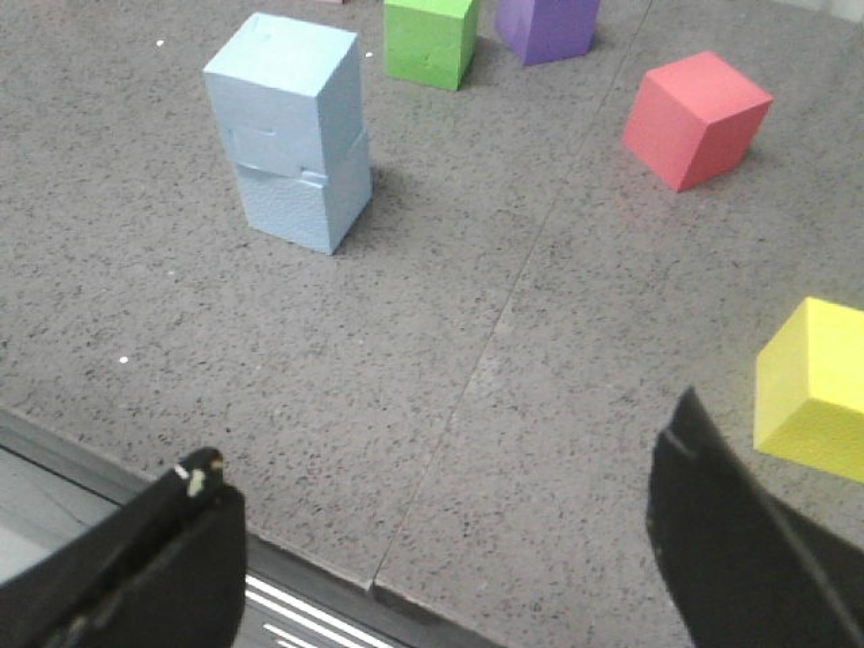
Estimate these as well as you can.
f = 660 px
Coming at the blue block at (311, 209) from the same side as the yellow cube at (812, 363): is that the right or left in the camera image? Right.
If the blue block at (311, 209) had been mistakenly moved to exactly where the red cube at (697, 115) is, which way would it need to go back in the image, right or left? Left.
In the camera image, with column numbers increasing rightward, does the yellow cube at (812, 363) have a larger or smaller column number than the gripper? Larger.
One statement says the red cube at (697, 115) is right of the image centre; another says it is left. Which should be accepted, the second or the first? The first.
